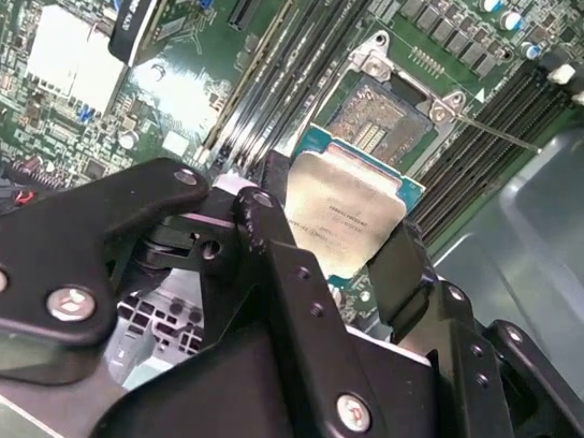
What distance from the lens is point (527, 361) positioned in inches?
3.91

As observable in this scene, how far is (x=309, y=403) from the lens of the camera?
0.195 feet

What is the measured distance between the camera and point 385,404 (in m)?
0.074

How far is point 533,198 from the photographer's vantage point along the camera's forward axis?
246 millimetres

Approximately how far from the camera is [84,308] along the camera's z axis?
61mm

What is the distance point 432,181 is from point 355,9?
112 millimetres

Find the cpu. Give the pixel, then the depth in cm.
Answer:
(342, 216), 14.5 cm

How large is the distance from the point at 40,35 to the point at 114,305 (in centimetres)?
22.3

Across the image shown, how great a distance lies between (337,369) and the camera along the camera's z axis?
2.60 inches

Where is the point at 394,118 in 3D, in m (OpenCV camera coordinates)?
(0.060, -0.058, 0.246)

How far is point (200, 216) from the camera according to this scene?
10.4 cm

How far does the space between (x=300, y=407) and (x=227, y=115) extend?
0.214 meters

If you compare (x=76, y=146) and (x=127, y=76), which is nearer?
(x=127, y=76)

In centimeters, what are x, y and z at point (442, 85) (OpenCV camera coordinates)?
(8.5, -7.6, 23.8)

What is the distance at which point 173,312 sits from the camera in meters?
0.347

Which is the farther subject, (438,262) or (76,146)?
(438,262)

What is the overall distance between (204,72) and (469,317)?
196 mm

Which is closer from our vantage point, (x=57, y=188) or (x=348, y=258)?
(x=348, y=258)
